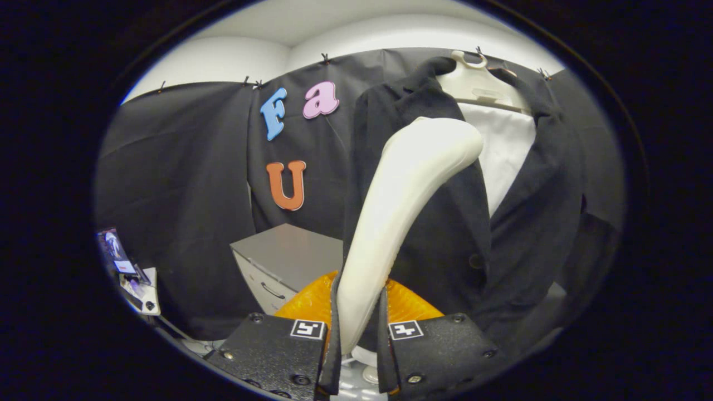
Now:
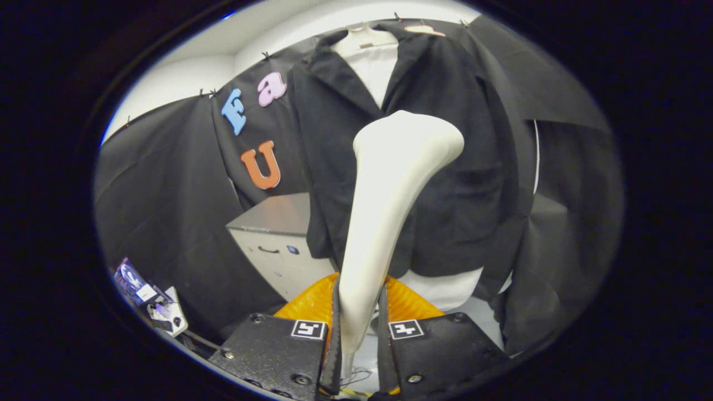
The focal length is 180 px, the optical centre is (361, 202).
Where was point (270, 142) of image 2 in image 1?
[303, 163]
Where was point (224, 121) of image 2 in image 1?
[260, 120]
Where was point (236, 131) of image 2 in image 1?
[269, 136]
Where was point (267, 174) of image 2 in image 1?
[290, 194]
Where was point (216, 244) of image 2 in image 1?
[214, 247]
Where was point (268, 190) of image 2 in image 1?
[287, 212]
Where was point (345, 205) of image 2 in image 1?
hidden
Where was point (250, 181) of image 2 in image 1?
[269, 195]
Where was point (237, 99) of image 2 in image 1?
[280, 100]
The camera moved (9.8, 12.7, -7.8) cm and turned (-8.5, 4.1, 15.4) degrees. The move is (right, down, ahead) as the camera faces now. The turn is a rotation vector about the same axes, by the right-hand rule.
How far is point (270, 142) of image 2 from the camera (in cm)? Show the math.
Match in image 1: (303, 163)
Lens distortion: too large to triangulate
Estimated depth ≈ 85.2 cm
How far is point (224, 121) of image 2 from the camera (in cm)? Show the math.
Match in image 1: (260, 120)
Lens distortion: too large to triangulate
Estimated depth ≈ 81.0 cm
